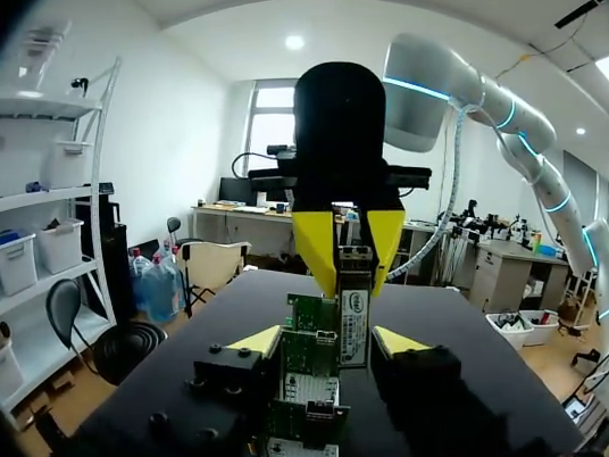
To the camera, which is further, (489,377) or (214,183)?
(214,183)

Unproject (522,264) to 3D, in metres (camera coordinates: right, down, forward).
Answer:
(1.778, 0.275, 1.341)

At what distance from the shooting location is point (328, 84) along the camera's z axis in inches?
5.96

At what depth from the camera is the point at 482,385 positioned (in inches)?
9.45

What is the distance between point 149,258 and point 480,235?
311.5 centimetres

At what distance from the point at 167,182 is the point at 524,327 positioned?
3.650 metres

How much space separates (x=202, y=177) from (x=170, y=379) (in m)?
3.035

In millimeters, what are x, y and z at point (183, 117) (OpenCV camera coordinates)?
(-1413, -1273, 2288)

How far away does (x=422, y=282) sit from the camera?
2753mm

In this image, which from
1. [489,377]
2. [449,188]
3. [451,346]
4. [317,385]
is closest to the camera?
[317,385]

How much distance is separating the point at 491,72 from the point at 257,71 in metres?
2.808

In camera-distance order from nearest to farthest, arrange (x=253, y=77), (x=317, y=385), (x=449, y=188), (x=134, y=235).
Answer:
(x=317, y=385), (x=134, y=235), (x=449, y=188), (x=253, y=77)

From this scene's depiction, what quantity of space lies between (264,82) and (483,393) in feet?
12.499

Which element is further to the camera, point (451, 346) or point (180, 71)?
point (180, 71)

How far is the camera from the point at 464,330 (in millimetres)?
416

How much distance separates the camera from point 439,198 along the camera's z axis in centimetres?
272.5

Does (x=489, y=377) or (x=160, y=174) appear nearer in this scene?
(x=489, y=377)

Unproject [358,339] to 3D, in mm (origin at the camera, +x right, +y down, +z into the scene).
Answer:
(23, 49, 95)

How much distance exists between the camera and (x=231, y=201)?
324.3cm

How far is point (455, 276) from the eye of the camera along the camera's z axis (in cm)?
212.0

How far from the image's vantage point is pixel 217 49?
2024 mm

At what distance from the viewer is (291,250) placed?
322.3 cm

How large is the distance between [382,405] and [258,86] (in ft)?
12.342
